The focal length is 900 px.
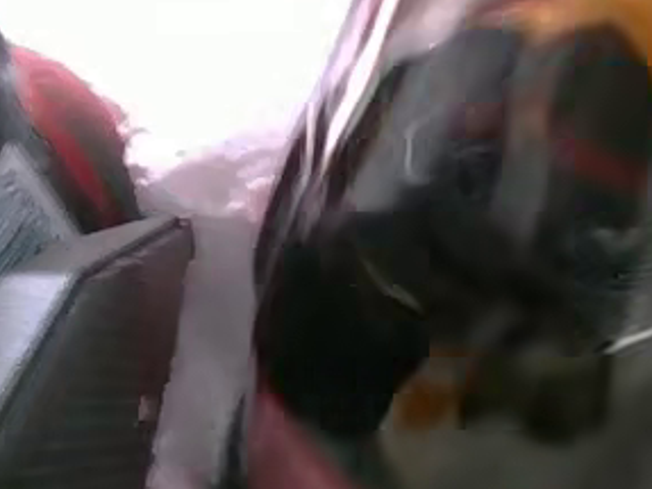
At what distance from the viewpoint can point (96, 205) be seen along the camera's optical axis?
11.1 cm

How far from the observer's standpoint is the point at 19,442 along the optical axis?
65 millimetres

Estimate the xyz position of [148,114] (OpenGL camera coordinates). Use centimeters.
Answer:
(-2.2, 1.7, -11.6)

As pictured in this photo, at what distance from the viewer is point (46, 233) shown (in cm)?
10.6

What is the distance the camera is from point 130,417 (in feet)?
0.276

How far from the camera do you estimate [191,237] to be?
0.103 metres

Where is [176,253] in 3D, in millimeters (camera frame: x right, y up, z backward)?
(-16, -1, -98)

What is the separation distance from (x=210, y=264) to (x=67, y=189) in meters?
0.019

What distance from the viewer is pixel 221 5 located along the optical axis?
0.428ft

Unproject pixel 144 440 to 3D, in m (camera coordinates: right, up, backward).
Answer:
(-0.017, -0.018, -0.088)

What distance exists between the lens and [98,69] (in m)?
0.123

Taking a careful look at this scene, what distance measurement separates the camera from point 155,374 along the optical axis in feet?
0.299

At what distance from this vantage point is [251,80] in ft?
0.392
